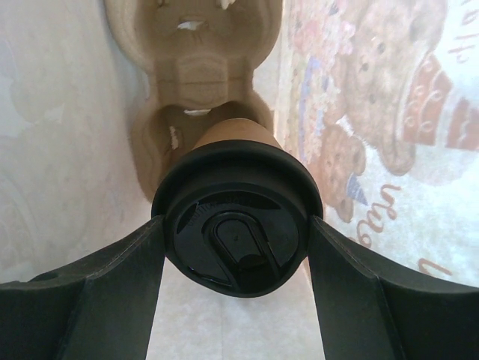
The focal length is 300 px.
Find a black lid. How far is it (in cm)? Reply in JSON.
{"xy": [236, 202], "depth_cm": 13.1}
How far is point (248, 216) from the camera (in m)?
0.13
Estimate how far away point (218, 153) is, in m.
0.13
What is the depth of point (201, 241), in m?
0.14
